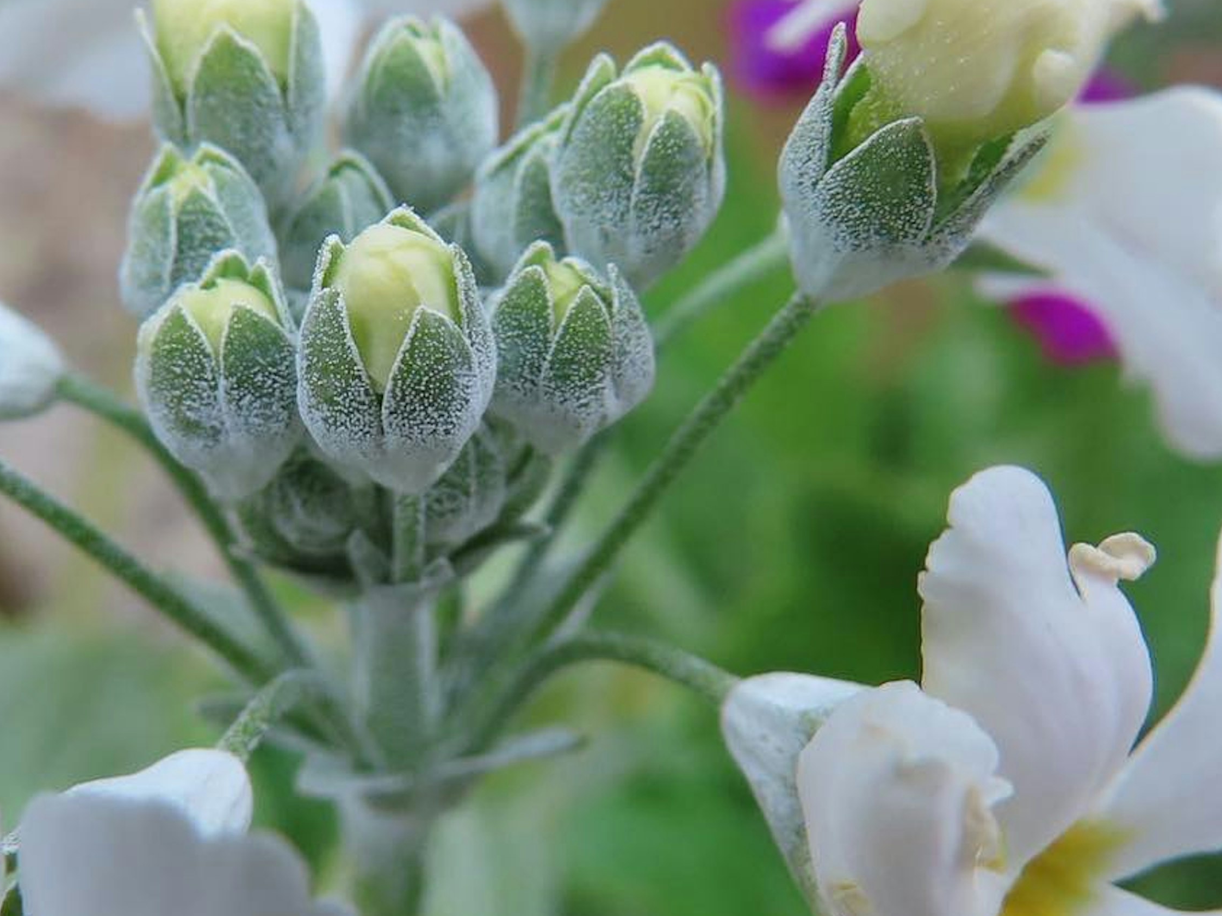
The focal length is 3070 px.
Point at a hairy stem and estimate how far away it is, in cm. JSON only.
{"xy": [646, 498], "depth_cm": 7.2}
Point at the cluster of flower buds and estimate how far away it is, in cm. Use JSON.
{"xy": [398, 260], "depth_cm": 6.7}
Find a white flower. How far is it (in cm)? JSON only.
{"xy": [1071, 853], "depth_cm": 7.1}
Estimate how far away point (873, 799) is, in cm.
6.3
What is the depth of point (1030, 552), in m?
0.064
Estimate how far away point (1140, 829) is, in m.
0.070
